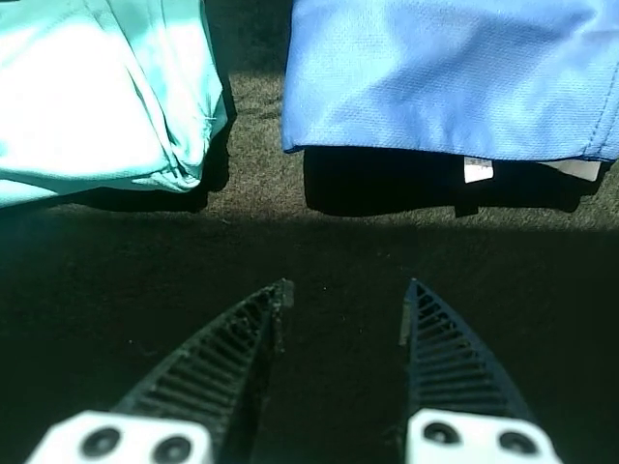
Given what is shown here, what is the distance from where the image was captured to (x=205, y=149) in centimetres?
22.1

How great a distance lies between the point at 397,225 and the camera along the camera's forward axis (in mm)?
250

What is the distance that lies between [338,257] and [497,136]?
102 mm

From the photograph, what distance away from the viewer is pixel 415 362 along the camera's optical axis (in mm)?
98

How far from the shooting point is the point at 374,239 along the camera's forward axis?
25.0 cm

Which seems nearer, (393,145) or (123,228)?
(393,145)

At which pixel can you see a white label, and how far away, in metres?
[476, 170], 0.215 metres

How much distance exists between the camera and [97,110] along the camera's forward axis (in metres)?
0.216

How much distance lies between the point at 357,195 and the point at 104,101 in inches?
5.45

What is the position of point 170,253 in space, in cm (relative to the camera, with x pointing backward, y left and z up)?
(-24.3, 7.4, -1.5)

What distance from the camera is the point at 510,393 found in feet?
0.292

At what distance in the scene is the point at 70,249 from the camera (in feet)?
0.790

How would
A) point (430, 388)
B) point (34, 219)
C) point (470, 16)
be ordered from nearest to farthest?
point (430, 388), point (470, 16), point (34, 219)

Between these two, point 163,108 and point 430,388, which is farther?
point 163,108

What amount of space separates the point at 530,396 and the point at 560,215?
108mm

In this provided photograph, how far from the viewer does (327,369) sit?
0.829 ft

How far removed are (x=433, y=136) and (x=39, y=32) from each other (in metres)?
0.197

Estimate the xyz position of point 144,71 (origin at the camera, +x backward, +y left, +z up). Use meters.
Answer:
(-0.218, 0.079, 0.077)
